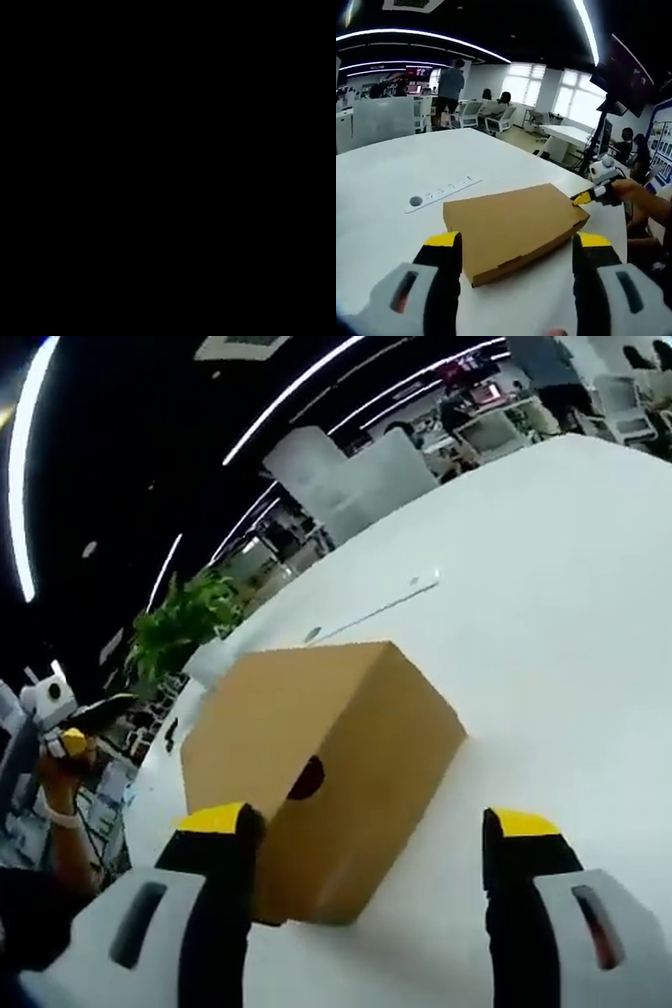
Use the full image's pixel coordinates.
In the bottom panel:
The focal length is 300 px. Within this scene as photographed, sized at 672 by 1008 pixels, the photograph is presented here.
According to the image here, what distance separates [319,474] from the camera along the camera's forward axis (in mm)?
4521

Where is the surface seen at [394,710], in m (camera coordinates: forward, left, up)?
(0.141, -0.028, -0.019)

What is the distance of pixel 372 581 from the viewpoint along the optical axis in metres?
0.502

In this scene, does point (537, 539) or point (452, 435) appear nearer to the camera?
point (537, 539)

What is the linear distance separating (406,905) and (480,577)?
1.027 ft

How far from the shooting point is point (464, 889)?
0.114 meters

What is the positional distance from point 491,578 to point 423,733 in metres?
0.213

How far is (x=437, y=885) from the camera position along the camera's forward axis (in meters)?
0.125

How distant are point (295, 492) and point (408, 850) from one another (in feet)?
18.467

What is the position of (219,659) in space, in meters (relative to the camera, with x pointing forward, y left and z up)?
(0.833, 0.349, 0.036)

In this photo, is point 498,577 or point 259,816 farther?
point 498,577

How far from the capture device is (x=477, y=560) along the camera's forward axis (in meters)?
0.314

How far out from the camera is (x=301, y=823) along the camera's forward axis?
0.117 meters

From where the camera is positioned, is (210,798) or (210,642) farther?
(210,642)

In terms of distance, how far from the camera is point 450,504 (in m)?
0.528

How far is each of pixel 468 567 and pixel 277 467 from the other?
5471mm

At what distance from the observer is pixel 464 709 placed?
0.649ft
